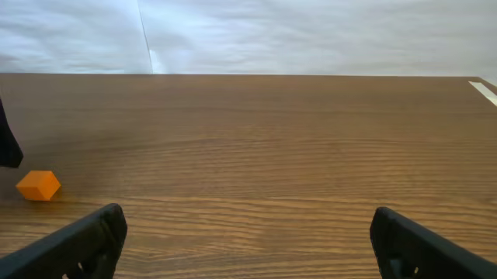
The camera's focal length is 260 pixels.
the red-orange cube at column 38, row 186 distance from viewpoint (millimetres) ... 296
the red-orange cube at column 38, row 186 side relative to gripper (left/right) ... left
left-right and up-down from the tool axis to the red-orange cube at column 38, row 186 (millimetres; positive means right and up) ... (-248, -112)
